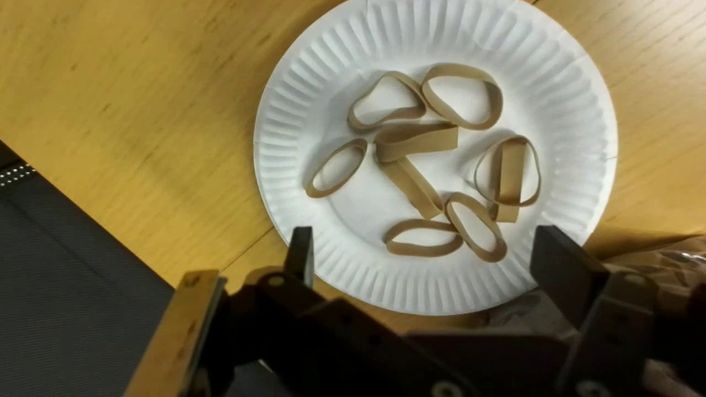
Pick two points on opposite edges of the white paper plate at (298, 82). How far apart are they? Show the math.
Real size ≈ 22.9 cm
Opposite edges: (253, 158), (616, 158)
Size in pixels = 616 - 253 = 363 px
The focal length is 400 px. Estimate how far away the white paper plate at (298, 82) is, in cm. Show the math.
Distance = focal length · real size / size in pixels = 400 · 22.9 / 363 = 25.2 cm
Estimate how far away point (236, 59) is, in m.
0.270
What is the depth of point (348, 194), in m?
0.294
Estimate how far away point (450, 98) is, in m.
0.247
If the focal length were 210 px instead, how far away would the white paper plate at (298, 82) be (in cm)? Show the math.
Distance = focal length · real size / size in pixels = 210 · 22.9 / 363 = 13.2 cm
